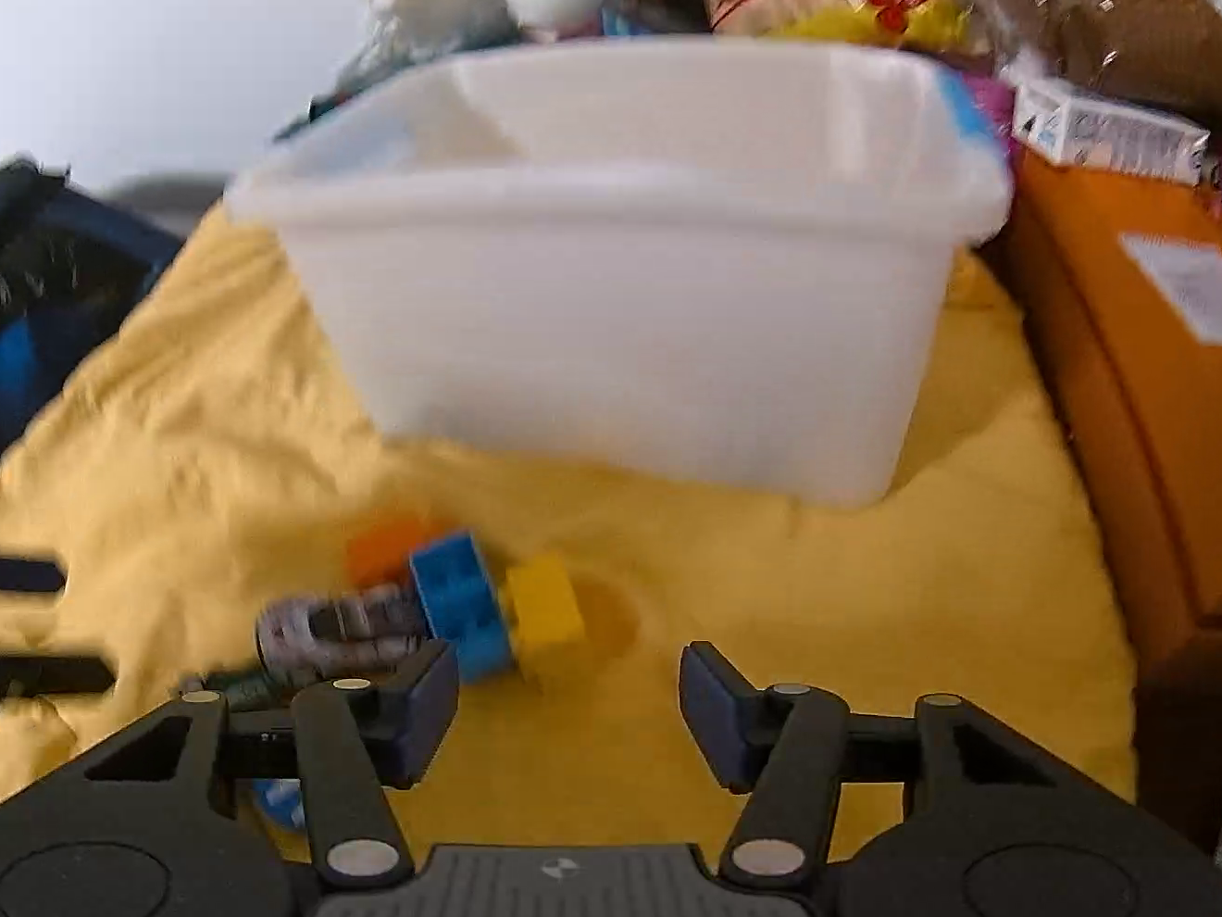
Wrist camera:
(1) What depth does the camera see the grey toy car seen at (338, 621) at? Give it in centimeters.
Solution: 21.8cm
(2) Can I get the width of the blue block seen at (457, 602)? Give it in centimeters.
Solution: 2.5cm
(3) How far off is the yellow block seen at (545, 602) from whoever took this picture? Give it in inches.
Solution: 8.3in
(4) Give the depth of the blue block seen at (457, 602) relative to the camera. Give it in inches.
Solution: 8.8in
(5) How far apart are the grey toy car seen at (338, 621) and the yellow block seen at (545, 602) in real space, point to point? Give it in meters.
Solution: 0.071m
